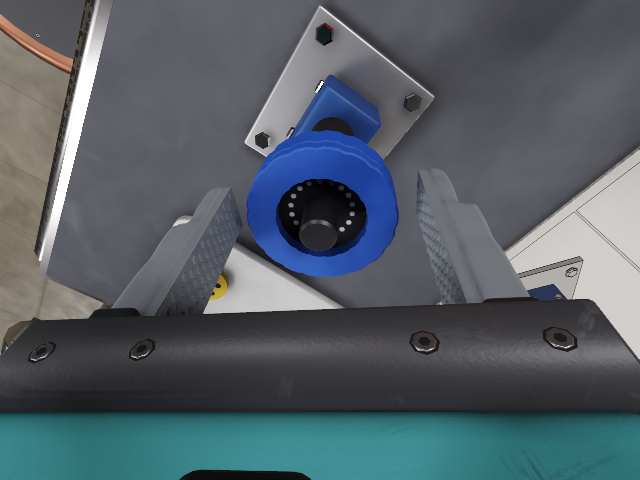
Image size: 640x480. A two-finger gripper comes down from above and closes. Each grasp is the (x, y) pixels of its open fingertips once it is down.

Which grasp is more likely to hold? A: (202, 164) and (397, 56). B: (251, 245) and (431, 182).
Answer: B

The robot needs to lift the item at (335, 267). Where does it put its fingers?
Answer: [[230, 184], [418, 209]]

